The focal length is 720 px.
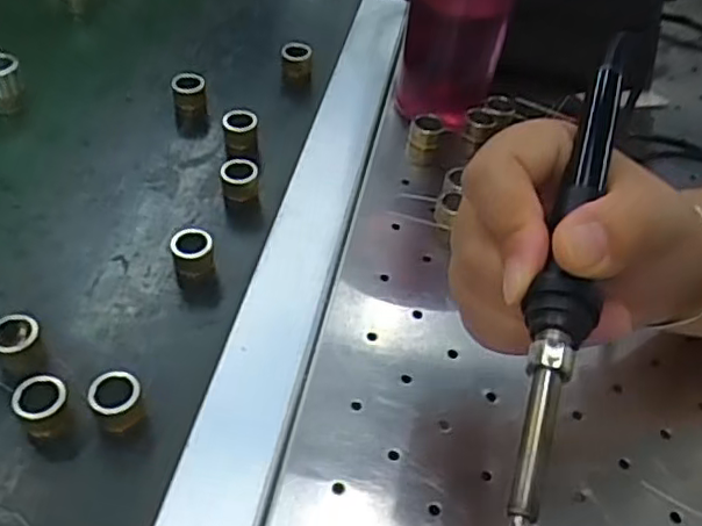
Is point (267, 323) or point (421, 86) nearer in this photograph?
point (267, 323)

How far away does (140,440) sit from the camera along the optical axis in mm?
306

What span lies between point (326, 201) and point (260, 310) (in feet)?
0.30

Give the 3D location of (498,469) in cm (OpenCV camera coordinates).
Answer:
(6.2, 8.7, 30.7)

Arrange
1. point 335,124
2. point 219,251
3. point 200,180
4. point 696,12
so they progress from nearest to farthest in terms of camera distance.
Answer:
1. point 219,251
2. point 200,180
3. point 335,124
4. point 696,12

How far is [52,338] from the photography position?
0.33m

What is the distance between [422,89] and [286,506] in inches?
13.06

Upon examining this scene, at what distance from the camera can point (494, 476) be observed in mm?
305

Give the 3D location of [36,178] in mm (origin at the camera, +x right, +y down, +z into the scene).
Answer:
(-182, -49, 419)

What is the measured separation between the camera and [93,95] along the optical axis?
50.8 centimetres

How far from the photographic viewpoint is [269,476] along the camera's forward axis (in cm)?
29.5

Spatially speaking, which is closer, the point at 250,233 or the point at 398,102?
the point at 250,233

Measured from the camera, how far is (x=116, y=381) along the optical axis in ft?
1.00

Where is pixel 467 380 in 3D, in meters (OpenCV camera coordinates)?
(0.055, 0.055, 0.339)

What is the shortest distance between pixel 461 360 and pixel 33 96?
35.5 centimetres

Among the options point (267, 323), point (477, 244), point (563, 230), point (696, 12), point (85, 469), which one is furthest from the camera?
point (696, 12)

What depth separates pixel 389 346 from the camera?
34.9 cm

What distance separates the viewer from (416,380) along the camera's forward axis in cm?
33.5

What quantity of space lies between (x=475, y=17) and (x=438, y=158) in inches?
3.66

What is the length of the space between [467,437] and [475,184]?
131 mm

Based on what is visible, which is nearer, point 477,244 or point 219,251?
point 477,244

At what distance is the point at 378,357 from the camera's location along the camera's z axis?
13.54 inches

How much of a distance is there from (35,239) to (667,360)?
0.33 meters
